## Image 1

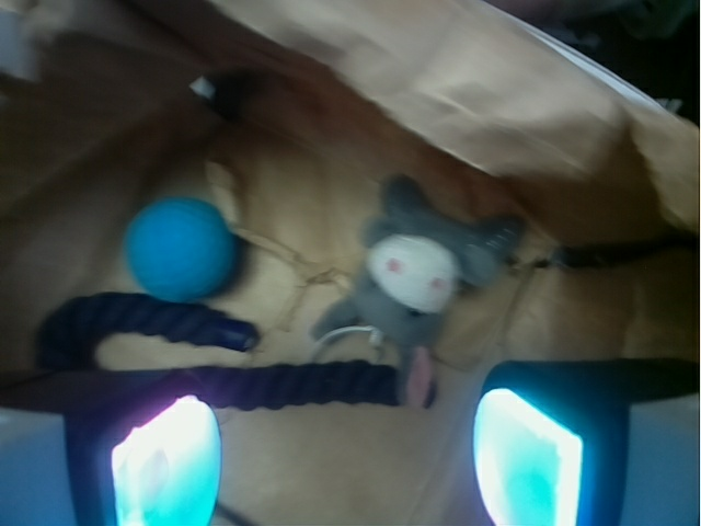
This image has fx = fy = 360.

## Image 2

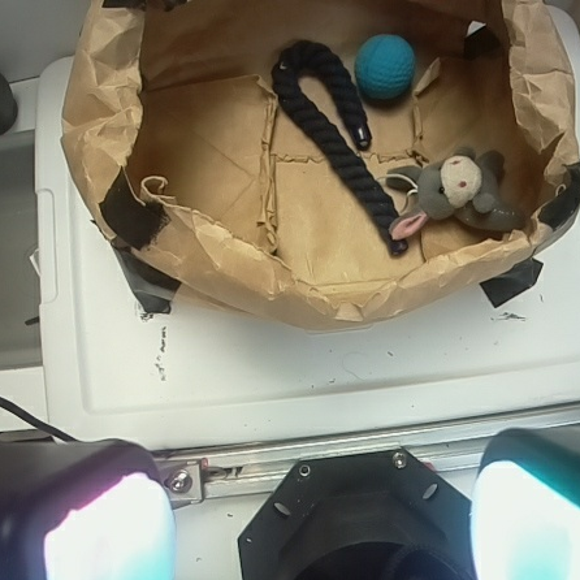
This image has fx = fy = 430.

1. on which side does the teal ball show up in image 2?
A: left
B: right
B
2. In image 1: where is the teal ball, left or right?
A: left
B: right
A
